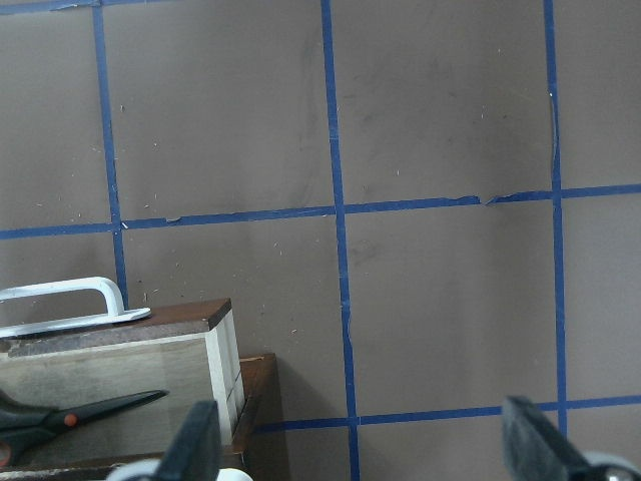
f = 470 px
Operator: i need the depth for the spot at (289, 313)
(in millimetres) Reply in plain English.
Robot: The distance from the camera to the spot at (289, 313) is 516mm.
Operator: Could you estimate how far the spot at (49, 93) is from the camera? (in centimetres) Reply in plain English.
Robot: The spot at (49, 93) appears at a camera distance of 49.4cm.
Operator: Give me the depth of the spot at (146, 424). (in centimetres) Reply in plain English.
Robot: The spot at (146, 424) has a depth from the camera of 39.2cm.
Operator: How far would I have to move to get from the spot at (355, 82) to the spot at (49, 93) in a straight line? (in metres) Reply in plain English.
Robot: The distance separating the spot at (355, 82) and the spot at (49, 93) is roughly 0.326m.
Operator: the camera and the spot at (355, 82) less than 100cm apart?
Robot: Yes
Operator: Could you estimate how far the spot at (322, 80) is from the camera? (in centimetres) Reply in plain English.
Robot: The depth of the spot at (322, 80) is 49.5cm.
